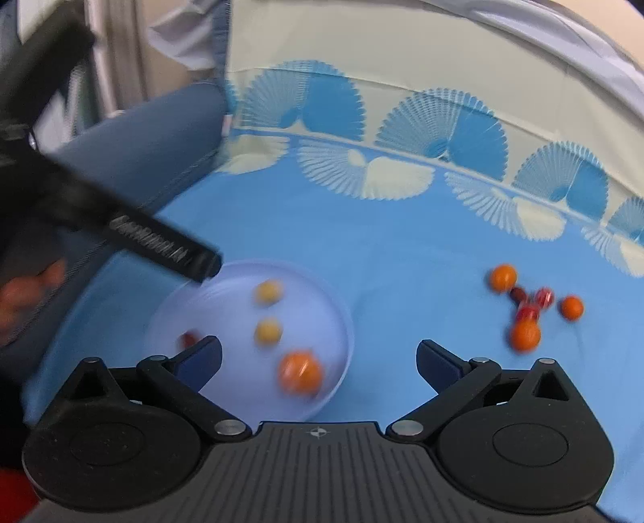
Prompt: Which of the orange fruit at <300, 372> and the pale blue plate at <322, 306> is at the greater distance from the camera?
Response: The pale blue plate is the farther one.

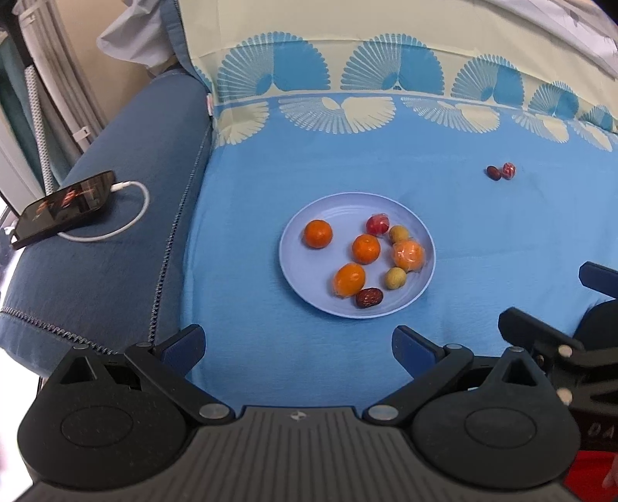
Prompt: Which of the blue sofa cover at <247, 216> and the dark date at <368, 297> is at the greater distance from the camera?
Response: The blue sofa cover is the farther one.

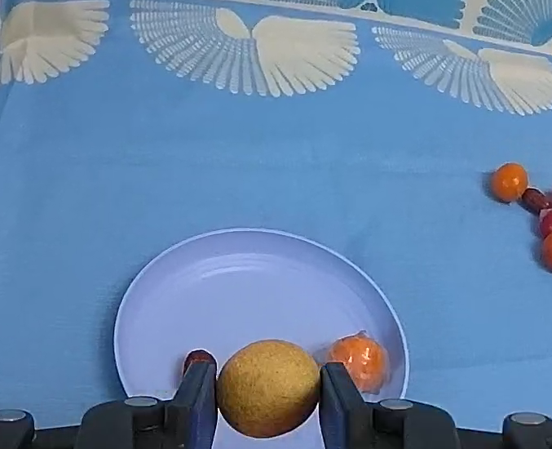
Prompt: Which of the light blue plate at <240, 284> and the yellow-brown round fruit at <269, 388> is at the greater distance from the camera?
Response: The light blue plate is the farther one.

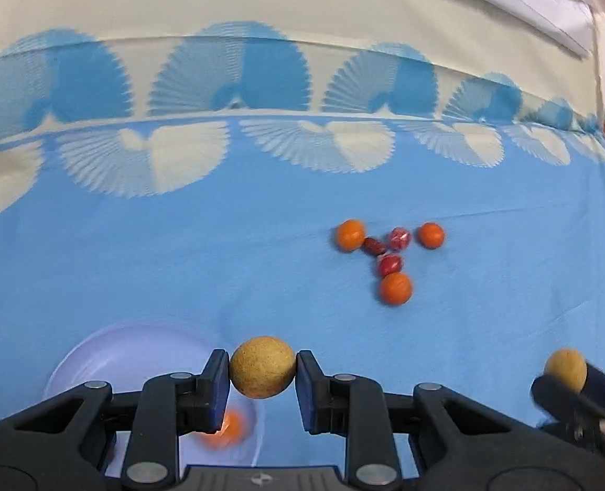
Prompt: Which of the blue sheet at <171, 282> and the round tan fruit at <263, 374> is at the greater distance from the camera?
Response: The blue sheet is the farther one.

